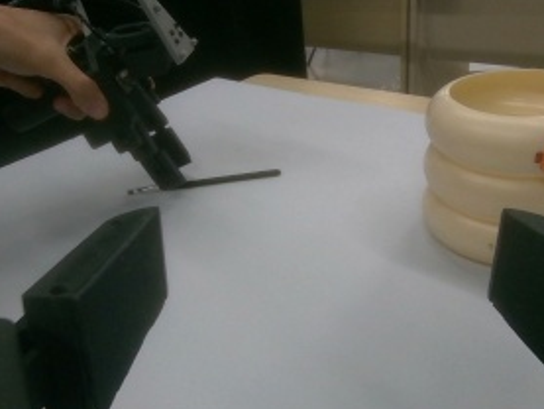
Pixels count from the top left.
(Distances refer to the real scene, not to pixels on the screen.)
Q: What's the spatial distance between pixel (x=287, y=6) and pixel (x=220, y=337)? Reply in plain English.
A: Straight line: 102.6 cm.
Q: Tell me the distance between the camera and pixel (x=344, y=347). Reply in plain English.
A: Estimated at 23.6 cm.
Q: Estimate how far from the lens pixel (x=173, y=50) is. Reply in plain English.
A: Estimated at 34.0 cm.
